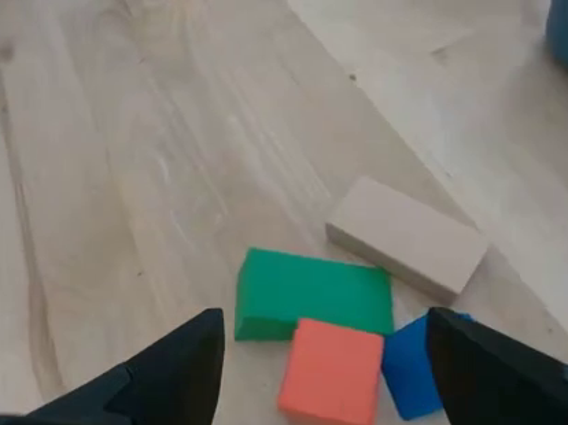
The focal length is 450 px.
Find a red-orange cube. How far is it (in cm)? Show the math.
Location: (331, 374)
Endpoints: (287, 366), (378, 387)
Span in pixels = sqrt((378 - 287)**2 + (387 - 366)**2) = 93 px
Real span ~ 2.9 cm
Distance = focal length * real span / span in pixels = 450 * 2.9 / 93 = 14.0 cm
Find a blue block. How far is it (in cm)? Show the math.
Location: (405, 361)
Endpoints: (402, 328), (416, 417)
Span in pixels = sqrt((416 - 402)**2 + (417 - 328)**2) = 90 px
Real span ~ 3.1 cm
Distance = focal length * real span / span in pixels = 450 * 3.1 / 90 = 15.5 cm
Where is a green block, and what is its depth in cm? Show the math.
Location: (292, 287)
Endpoints: (238, 294), (390, 294)
Span in pixels = 390 - 238 = 152 px
Real span ~ 6.1 cm
Distance = focal length * real span / span in pixels = 450 * 6.1 / 152 = 18.1 cm
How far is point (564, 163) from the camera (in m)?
0.202
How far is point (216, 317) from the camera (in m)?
0.099
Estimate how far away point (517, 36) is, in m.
0.245
